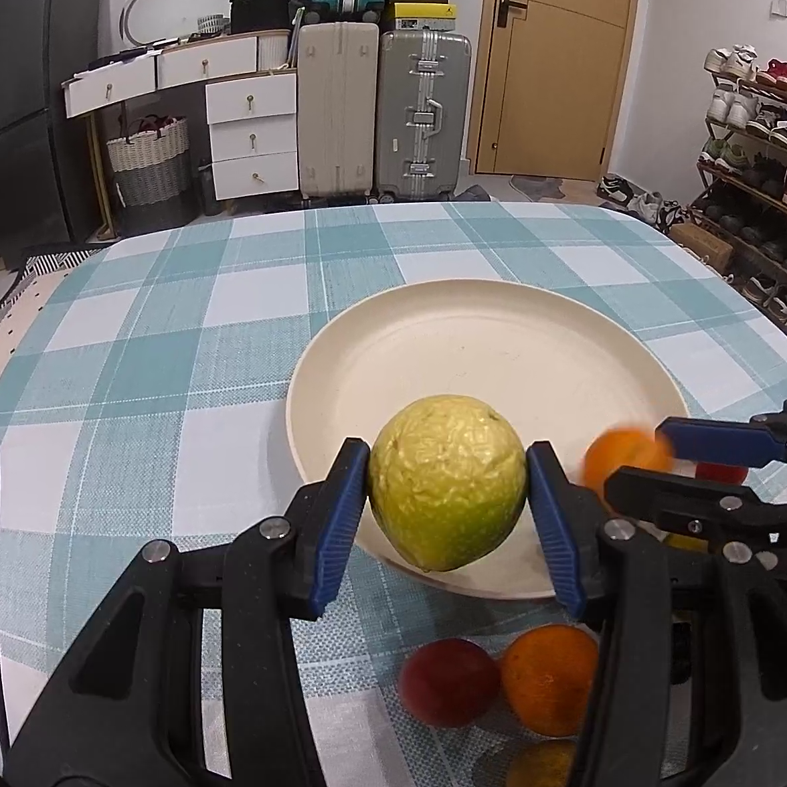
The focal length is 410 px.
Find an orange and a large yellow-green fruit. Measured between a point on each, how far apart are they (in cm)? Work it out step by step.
Orange: at (549, 667), depth ≈ 8.6 cm
Large yellow-green fruit: at (448, 459), depth ≈ 9.9 cm
Gap in the image plane ≈ 6.9 cm
Depth gap = 9.9 − 8.6 = 1.3 cm
Straight-line distance = √(gap in the image plane² + depth gap²) = √(6.9² + 1.3²) = 7.0 cm
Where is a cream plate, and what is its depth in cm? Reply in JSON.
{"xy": [567, 374], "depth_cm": 23.4}
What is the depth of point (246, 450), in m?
0.177
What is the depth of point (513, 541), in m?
0.153
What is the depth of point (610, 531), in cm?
7.6
